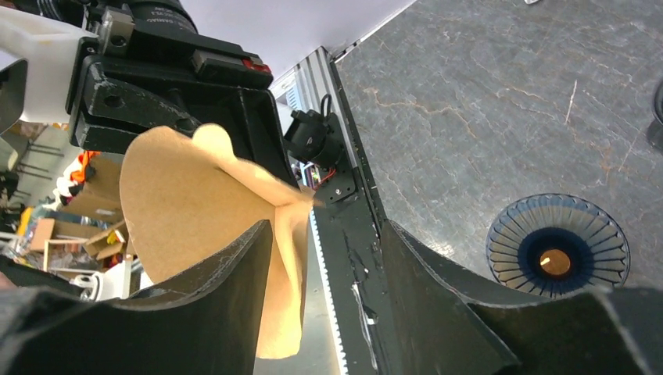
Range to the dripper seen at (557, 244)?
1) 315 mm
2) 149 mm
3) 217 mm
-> 1
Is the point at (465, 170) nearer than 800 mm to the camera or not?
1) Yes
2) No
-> 1
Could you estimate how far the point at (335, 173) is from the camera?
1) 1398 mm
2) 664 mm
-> 2
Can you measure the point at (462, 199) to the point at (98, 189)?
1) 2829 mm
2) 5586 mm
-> 1
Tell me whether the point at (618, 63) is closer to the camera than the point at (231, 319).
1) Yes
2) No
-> 2
